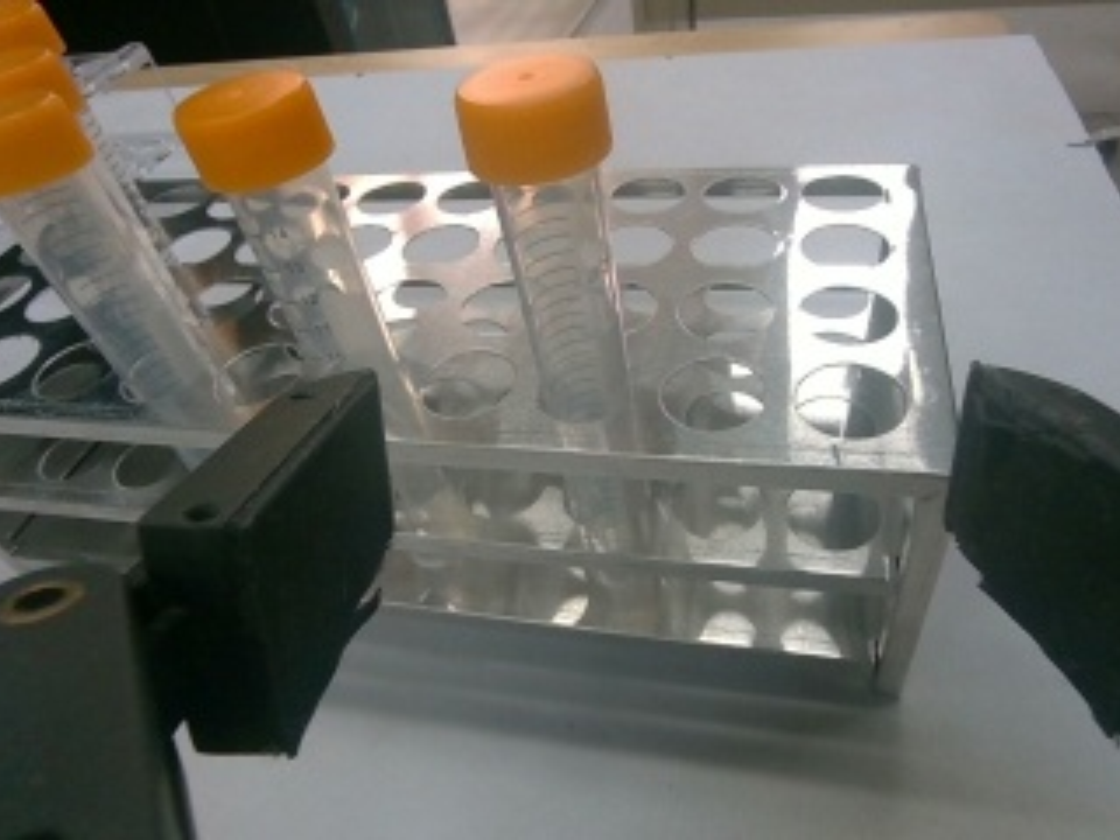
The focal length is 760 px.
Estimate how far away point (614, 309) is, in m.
0.13
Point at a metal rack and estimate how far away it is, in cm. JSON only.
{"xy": [771, 257], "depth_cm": 16.5}
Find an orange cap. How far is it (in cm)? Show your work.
Location: (530, 99)
Edges: (465, 133), (605, 105)
Apparent span = sqrt((605 - 465)^2 + (133 - 105)^2) = 143 px
Actual span ≈ 2.0 cm
Distance from the camera = focal length * actual span / apparent span = 760 * 2.0 / 143 = 10.6 cm
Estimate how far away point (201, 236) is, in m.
0.20
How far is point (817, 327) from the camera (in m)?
0.14
